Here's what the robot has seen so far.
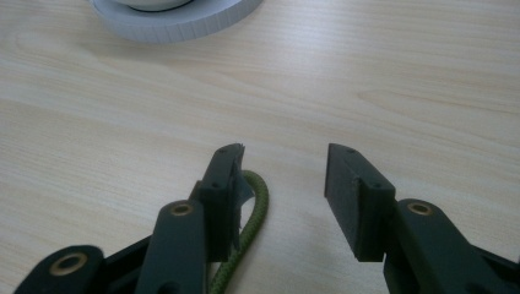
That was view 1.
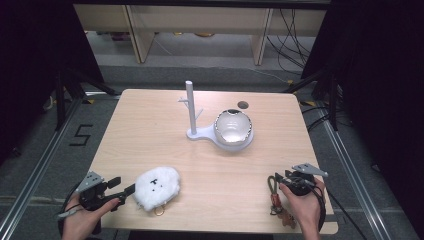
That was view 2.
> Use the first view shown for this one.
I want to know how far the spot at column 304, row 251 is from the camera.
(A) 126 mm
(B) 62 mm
A
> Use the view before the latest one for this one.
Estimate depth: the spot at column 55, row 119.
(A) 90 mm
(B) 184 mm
B
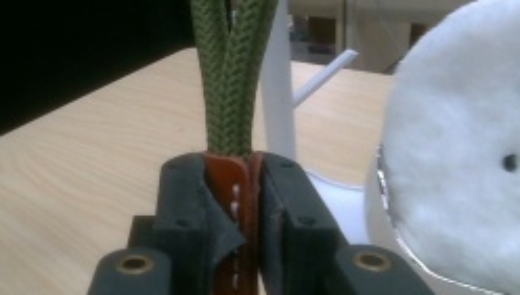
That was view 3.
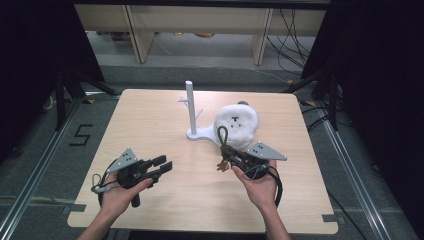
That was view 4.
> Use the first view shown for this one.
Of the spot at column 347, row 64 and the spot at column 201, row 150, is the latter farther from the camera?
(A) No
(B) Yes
A
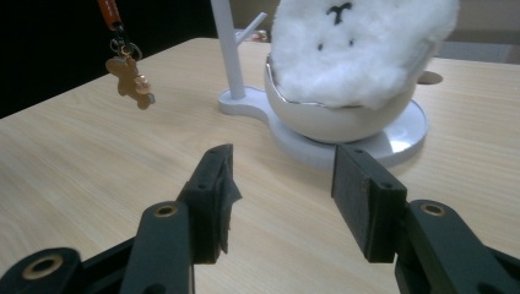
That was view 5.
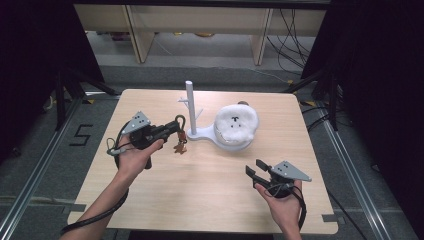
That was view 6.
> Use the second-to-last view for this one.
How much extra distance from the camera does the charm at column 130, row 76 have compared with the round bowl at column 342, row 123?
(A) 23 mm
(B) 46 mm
B
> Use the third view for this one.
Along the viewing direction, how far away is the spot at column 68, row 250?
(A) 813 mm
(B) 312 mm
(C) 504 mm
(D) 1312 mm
B
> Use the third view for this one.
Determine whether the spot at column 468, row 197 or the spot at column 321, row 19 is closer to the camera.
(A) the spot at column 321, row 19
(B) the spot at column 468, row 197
B
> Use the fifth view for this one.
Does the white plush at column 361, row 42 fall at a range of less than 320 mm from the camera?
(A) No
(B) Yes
B
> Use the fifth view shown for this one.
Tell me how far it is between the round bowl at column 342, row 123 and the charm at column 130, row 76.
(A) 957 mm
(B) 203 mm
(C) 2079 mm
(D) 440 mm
B
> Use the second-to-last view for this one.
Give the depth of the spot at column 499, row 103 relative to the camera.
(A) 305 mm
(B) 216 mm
A
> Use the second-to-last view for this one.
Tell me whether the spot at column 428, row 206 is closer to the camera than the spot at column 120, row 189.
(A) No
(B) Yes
B
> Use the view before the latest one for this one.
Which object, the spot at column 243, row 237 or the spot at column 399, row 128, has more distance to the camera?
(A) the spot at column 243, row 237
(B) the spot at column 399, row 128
B
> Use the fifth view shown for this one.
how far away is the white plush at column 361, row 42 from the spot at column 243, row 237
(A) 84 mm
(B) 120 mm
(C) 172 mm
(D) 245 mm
C
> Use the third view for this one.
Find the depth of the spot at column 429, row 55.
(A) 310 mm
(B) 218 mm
B
